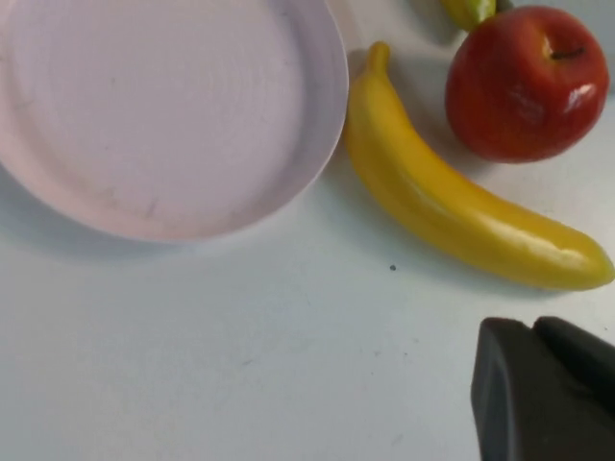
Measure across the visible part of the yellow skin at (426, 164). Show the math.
Real size ≈ 15.4 cm
Opposite edges: (350, 93), (558, 289)
Apparent size = √((558 − 350)² + (289 − 93)²) = 286 px
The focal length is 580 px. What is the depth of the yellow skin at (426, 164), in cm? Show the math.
Depth = focal length × real size ÷ apparent size = 580 × 15.4 ÷ 286 = 31.2 cm
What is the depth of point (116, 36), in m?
0.308
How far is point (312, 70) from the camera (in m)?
0.326
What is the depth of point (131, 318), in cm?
27.8
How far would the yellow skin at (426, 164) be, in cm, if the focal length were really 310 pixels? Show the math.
Depth = focal length × real size ÷ apparent size = 310 × 15.4 ÷ 286 = 16.7 cm
